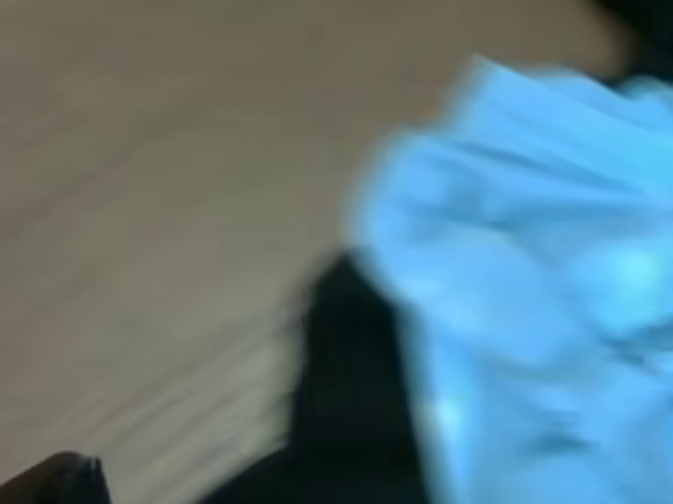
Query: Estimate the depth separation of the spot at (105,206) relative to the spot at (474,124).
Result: 1.8 inches.
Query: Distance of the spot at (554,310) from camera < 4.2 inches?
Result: No.
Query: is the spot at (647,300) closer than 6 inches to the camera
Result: No.
